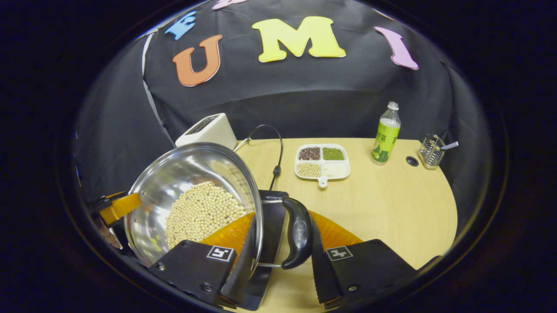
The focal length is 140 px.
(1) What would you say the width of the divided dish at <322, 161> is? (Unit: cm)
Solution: 16.6 cm
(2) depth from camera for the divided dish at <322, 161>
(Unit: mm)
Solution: 398 mm
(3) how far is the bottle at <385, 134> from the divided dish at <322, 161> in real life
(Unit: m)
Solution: 0.211 m
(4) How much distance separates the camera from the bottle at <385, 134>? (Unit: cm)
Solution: 28.9 cm
